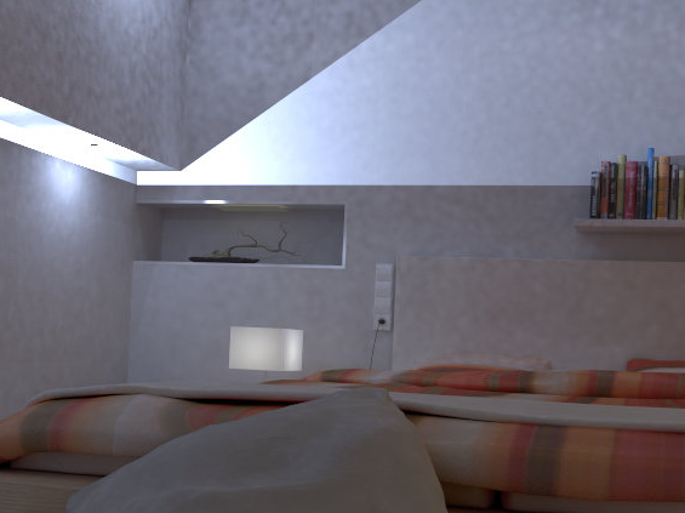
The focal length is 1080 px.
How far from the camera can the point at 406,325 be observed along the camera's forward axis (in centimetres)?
454

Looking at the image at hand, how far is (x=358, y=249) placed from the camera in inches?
186

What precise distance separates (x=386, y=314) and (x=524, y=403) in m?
2.63

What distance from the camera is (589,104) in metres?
4.53

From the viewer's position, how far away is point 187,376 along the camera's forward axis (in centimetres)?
490

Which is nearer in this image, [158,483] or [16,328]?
[158,483]

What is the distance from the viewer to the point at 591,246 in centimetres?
447

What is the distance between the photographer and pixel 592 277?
4357 millimetres

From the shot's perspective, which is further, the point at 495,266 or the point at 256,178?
the point at 256,178

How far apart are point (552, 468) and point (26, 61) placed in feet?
9.08

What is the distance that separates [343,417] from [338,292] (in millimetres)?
3204

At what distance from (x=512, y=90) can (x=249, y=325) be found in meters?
1.54

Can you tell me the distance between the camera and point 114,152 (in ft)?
15.0

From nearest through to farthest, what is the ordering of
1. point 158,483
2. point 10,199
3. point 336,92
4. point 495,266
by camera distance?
point 158,483 < point 10,199 < point 495,266 < point 336,92

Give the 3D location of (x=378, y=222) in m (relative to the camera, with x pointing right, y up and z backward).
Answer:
(0.16, 0.15, -4.72)

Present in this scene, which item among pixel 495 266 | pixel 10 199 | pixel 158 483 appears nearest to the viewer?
pixel 158 483

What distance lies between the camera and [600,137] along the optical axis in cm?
450

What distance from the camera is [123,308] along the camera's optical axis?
4.92m

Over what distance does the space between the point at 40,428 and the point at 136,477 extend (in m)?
0.40

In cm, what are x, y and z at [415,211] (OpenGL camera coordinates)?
(31, 19, -468)

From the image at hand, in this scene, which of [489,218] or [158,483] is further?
[489,218]

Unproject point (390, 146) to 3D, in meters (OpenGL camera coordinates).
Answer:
(0.21, 0.48, -4.74)

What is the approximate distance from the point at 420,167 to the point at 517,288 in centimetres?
69
